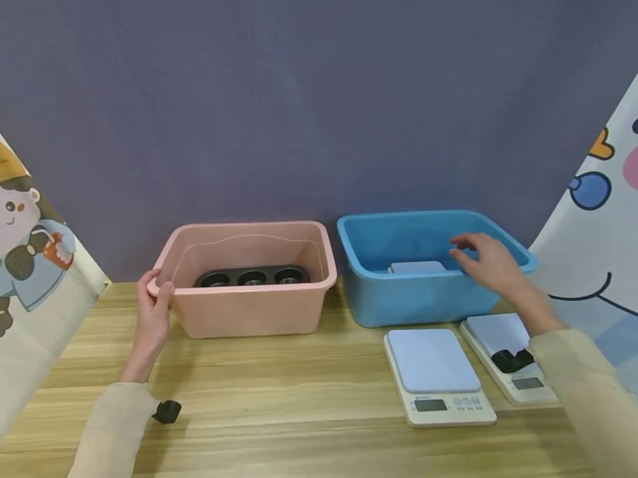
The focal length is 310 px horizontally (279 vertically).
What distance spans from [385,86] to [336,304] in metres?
0.481

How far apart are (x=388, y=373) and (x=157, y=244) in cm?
55.9

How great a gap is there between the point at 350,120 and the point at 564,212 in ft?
1.598

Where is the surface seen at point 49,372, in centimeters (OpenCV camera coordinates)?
(-47.8, 26.5, 51.8)

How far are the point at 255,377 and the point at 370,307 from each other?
0.841 ft

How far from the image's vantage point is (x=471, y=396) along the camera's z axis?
1.703 feet

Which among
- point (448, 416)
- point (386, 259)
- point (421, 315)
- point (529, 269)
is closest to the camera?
point (448, 416)

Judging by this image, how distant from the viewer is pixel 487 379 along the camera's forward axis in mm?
583

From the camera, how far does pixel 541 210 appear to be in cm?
68.3

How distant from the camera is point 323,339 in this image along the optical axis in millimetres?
611

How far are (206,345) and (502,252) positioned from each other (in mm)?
545

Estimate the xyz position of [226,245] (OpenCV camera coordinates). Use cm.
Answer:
(-20.4, 1.7, 67.1)

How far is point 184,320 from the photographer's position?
55.8 centimetres

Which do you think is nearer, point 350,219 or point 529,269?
point 529,269

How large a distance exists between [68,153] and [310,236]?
1.556 ft

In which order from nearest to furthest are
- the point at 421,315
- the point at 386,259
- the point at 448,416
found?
the point at 448,416, the point at 421,315, the point at 386,259

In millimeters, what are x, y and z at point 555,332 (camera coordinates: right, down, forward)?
(289, 127, 402)

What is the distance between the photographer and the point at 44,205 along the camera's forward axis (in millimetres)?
543

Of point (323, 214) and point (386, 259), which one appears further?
point (386, 259)

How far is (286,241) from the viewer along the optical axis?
27.04 inches

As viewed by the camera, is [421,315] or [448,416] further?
[421,315]

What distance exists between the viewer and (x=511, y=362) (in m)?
0.422

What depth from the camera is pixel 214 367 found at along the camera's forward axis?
550 millimetres
